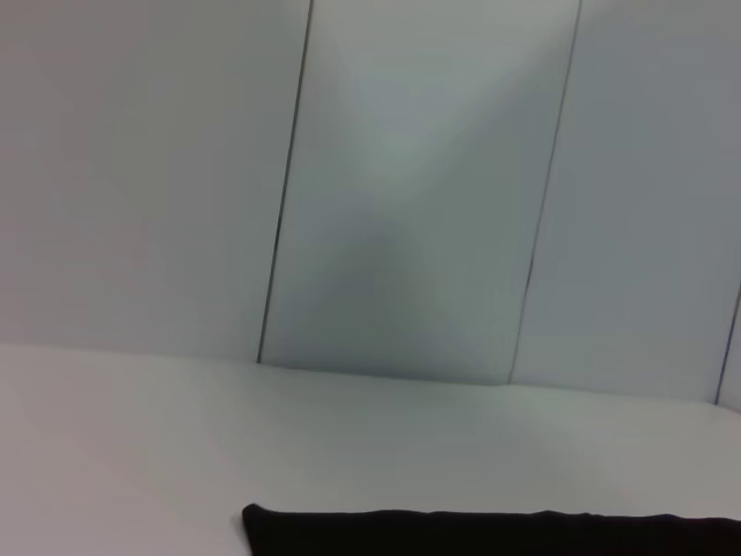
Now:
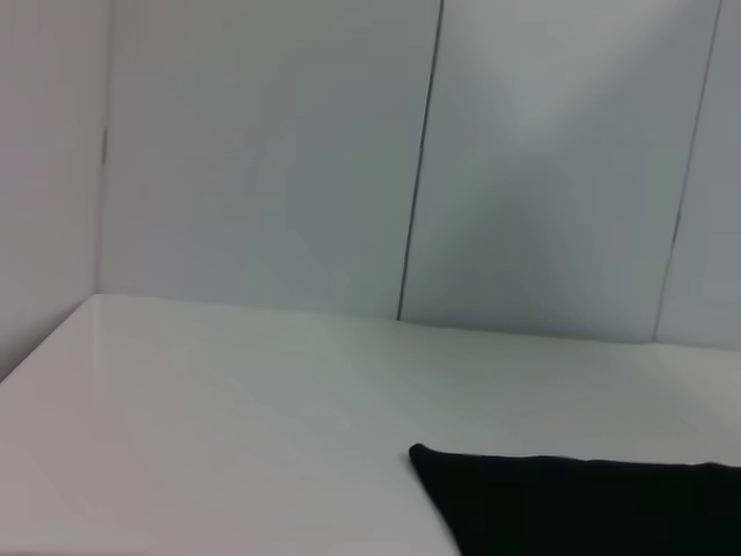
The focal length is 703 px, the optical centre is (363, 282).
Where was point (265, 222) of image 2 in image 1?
[114, 259]
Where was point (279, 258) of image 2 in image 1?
[129, 297]
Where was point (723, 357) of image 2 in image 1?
[573, 397]
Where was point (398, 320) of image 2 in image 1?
[259, 363]
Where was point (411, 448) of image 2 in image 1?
[244, 509]
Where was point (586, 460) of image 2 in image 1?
[428, 512]
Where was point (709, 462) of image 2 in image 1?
[546, 510]
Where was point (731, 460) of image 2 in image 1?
[569, 506]
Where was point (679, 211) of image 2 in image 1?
[532, 257]
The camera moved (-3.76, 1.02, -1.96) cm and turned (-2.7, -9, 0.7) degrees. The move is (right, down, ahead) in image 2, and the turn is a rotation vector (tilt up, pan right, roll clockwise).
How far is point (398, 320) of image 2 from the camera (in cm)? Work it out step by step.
Match in image 1: (259, 363)
Lens distortion: small
With the camera's turn undone = (259, 363) rotated by (2.7, 9, -0.7) degrees = (371, 329)
Shift in x = 371 - 398 = -27 px
Pixels from centre = 371 - 363 = 8 px
Depth = (focal length * move right - pixels from centre * move ahead) / shift = (703 * (-3.76) - 8 * (-1.96)) / (-27) = (-2643.28 - (-15.68)) / (-27) = -2627.6 / (-27) = 97.3 cm
